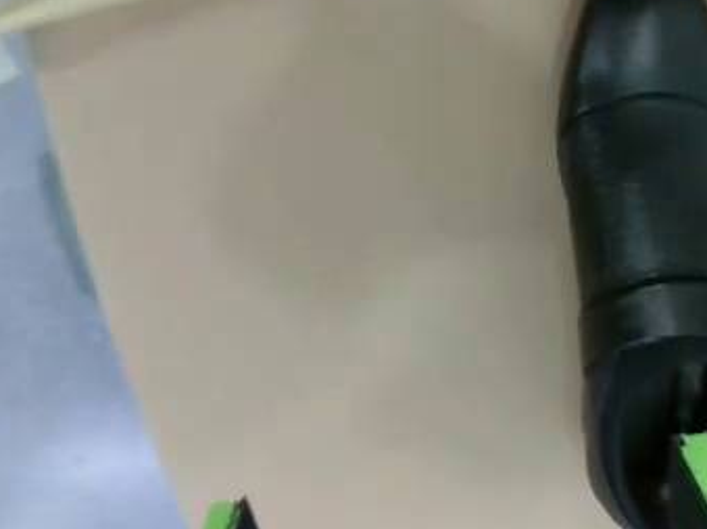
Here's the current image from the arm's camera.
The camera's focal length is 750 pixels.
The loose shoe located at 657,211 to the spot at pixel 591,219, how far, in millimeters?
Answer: approx. 29 millimeters
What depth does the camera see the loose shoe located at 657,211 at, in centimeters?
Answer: approx. 28.9 centimeters
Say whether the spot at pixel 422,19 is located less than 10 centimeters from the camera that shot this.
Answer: no
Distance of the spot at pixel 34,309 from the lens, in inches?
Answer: approx. 54.4 inches
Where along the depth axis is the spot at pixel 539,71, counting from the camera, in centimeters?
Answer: approx. 32.6 centimeters
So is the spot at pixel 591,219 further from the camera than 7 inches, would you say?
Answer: yes
